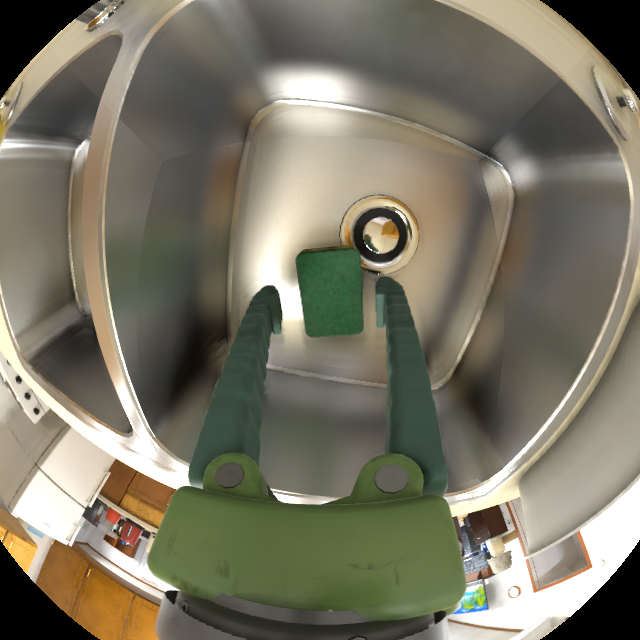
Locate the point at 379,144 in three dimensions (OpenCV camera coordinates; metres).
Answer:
(0.064, -0.189, 0.197)

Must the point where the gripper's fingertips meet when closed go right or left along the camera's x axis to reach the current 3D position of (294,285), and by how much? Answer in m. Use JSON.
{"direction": "left", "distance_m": 0.038}

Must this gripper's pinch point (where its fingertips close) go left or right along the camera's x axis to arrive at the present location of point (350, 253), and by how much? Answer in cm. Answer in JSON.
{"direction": "right", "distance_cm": 2.2}

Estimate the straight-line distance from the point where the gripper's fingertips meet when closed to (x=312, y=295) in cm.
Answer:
1.8

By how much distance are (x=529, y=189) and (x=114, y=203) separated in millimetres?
386

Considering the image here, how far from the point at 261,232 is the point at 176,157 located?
134mm

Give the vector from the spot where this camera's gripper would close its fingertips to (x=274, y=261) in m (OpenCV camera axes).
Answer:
(-0.060, -0.047, 0.026)

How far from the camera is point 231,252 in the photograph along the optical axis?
25.5 cm

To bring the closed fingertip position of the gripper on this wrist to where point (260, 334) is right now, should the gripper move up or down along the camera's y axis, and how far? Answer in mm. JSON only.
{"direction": "down", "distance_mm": 29}

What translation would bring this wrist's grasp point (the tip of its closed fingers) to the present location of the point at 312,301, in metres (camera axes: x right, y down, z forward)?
(-0.016, 0.000, 0.010)

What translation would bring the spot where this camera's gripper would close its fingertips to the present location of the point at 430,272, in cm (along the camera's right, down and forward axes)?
(12.4, -3.7, 2.1)

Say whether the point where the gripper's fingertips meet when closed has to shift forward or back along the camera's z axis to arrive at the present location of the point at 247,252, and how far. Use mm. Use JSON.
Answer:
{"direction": "forward", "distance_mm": 23}

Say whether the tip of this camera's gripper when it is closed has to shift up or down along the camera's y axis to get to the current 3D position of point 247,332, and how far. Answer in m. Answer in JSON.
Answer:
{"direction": "down", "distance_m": 0.028}

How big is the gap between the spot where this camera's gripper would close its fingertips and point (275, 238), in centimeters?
9.3

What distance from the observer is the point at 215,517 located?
35 millimetres

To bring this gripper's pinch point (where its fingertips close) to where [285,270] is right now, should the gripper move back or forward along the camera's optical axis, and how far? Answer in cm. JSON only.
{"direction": "forward", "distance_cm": 3.0}

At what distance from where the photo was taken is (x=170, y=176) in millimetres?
122

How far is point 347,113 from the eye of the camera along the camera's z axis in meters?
0.183

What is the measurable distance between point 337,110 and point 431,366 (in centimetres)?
35.1

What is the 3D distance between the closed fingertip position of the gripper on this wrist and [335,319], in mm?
27
